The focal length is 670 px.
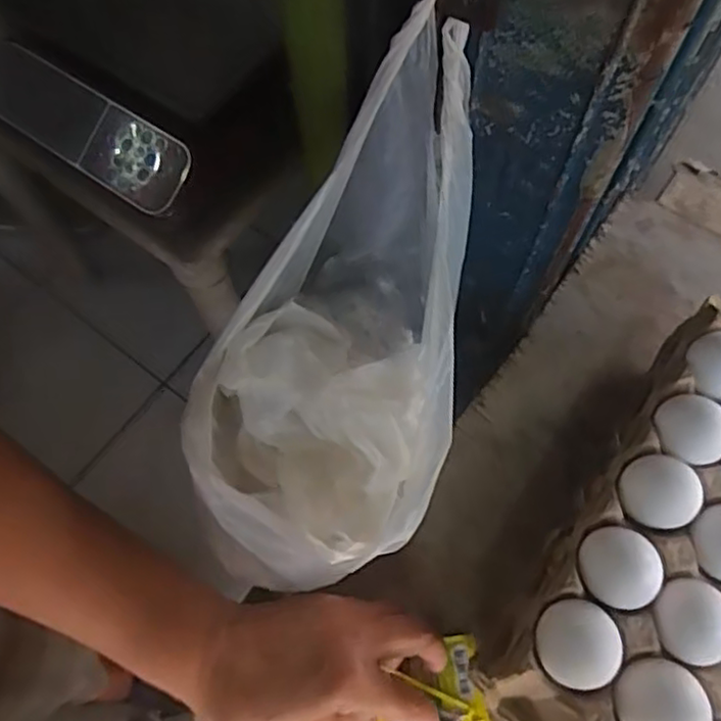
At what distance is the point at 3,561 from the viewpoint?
0.390 metres

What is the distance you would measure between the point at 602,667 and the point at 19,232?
149.4 centimetres

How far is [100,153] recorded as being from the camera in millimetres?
705

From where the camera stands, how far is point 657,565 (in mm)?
383

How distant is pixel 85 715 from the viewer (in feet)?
3.795

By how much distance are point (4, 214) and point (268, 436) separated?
4.404 feet

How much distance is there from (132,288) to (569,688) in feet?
4.019

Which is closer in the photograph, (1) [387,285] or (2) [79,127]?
(1) [387,285]

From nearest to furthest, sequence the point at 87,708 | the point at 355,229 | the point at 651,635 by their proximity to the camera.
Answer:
1. the point at 651,635
2. the point at 355,229
3. the point at 87,708

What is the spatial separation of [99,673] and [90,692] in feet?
0.087

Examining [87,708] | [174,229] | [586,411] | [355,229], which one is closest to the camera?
[355,229]

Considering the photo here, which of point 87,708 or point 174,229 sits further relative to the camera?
point 87,708

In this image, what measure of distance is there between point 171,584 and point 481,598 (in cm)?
21.1

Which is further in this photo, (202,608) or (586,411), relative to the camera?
(586,411)

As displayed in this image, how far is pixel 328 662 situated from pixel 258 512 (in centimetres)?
8.9

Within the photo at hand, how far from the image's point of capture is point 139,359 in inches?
56.44

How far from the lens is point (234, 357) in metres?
0.407

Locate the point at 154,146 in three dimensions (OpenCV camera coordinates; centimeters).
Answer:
(-21.9, -23.2, 69.5)

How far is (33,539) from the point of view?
0.391 m

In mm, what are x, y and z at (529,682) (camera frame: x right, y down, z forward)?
(94, 174, 401)

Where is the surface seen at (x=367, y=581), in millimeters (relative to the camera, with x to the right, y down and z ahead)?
(5, 150, 499)

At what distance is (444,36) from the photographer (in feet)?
0.929

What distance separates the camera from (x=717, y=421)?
0.404 meters
